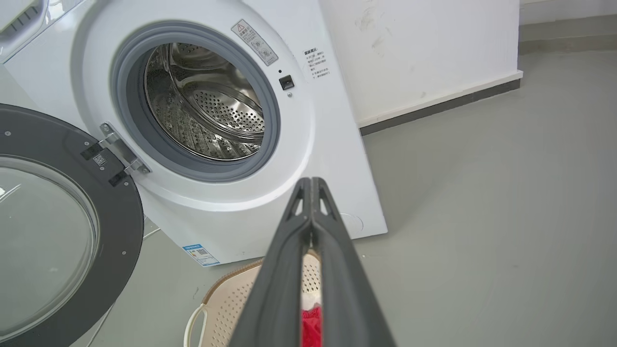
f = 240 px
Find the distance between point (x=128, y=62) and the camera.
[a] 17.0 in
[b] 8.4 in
[a]
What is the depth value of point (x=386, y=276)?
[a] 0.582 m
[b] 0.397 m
[a]
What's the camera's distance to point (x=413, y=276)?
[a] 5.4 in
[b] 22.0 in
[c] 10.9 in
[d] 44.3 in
[b]
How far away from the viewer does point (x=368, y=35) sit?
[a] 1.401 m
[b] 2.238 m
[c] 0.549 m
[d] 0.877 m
[d]
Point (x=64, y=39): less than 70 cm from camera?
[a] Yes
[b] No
[a]
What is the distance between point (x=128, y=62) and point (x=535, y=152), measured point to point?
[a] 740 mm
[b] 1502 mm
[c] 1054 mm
[c]
